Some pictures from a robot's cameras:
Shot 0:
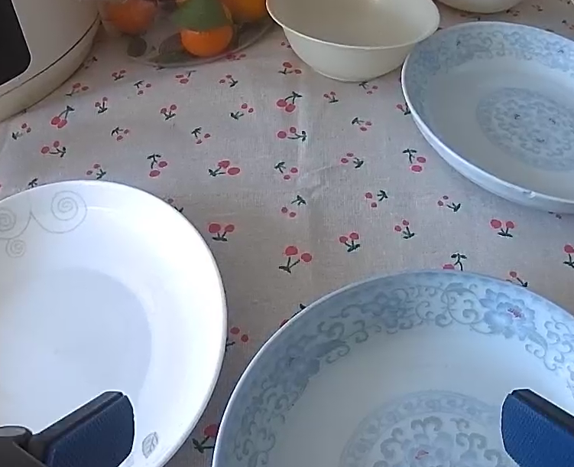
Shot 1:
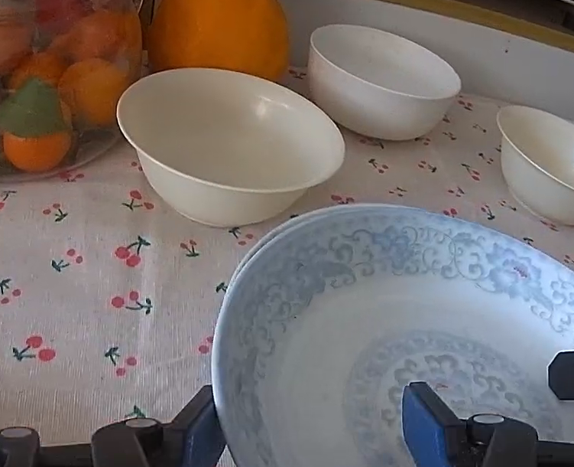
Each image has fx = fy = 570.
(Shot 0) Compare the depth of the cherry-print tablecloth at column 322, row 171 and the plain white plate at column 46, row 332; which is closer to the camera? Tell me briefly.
It looks like the plain white plate is nearer.
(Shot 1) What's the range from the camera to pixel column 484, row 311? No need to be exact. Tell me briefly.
Approximately 20 centimetres.
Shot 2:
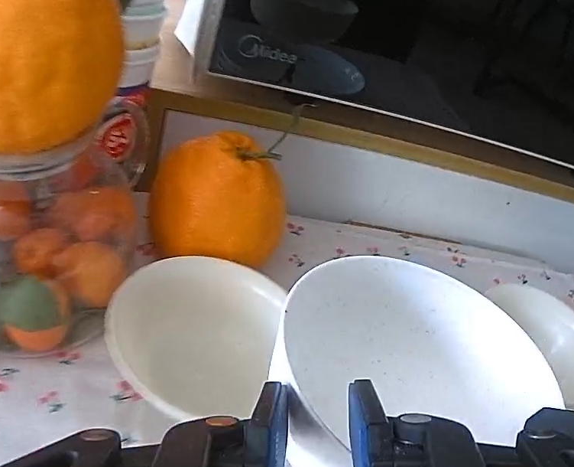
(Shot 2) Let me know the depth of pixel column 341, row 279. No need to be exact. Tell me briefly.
21 centimetres from the camera.
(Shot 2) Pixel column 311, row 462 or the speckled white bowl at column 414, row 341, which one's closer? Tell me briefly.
That would be pixel column 311, row 462.
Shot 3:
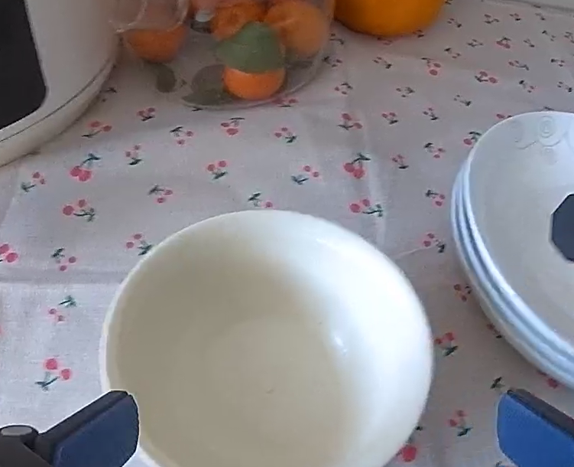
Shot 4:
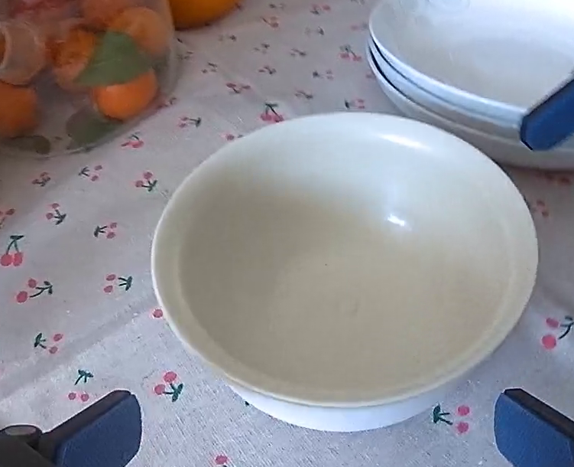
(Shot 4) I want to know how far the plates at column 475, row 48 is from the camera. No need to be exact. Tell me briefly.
Around 33 centimetres.
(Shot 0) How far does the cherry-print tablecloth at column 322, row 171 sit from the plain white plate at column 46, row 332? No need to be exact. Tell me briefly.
17 centimetres or so.
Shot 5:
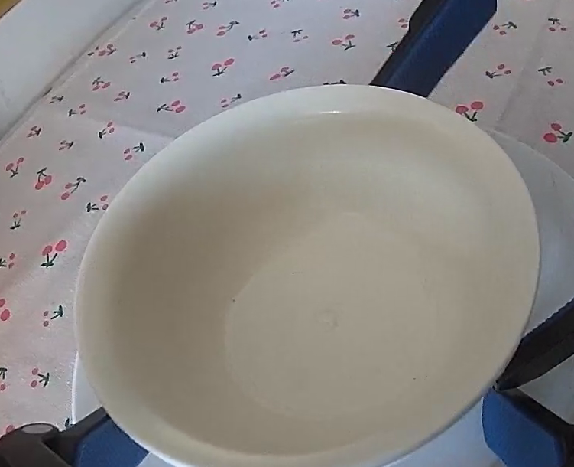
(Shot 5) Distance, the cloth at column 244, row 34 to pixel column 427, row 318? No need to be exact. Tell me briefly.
Best guess: 28 centimetres.
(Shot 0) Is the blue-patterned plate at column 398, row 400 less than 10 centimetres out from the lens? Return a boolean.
false
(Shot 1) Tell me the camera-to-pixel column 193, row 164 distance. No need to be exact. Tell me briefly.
Its depth is about 31 centimetres.
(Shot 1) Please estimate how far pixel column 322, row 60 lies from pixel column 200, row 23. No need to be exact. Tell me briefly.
Roughly 8 centimetres.
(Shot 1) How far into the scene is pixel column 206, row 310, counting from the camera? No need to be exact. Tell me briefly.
The camera is 24 centimetres from pixel column 206, row 310.
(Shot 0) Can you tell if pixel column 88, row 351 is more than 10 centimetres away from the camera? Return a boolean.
true
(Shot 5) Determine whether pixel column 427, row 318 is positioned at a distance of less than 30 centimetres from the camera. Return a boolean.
true
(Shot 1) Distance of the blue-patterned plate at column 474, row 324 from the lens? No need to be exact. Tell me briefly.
The blue-patterned plate at column 474, row 324 sits about 20 centimetres away.
